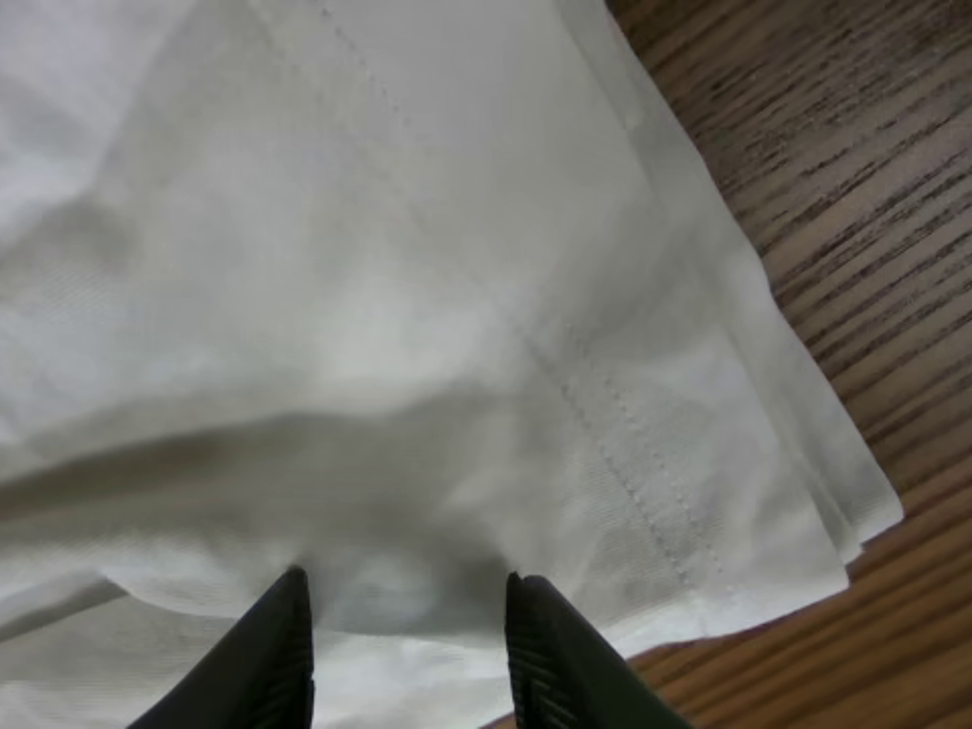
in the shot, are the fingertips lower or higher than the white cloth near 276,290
In the shot, the fingertips appear lower than the white cloth near 276,290.
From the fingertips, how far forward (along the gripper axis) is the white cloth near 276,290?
That'd be 2.4 centimetres.
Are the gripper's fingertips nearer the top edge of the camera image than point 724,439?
No.
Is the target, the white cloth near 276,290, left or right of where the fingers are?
Hmm, left.
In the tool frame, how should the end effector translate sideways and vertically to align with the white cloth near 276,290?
Go 2.3 centimetres left and 3.9 centimetres up.
